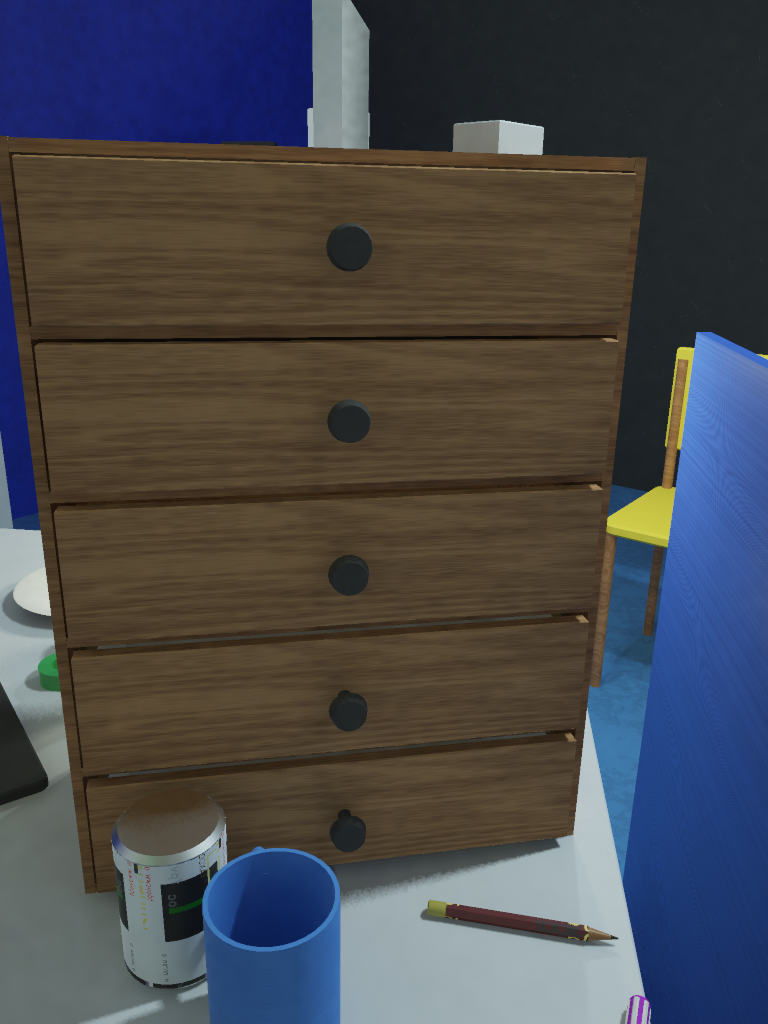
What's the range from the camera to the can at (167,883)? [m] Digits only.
0.534
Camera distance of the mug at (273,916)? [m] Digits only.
0.561
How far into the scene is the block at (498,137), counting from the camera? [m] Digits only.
0.594
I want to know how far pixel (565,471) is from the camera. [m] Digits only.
0.594
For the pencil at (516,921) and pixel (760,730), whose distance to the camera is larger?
pixel (760,730)
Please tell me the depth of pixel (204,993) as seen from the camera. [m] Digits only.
0.565
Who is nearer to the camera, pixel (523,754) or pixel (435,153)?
pixel (435,153)
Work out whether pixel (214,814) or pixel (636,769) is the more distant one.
pixel (636,769)
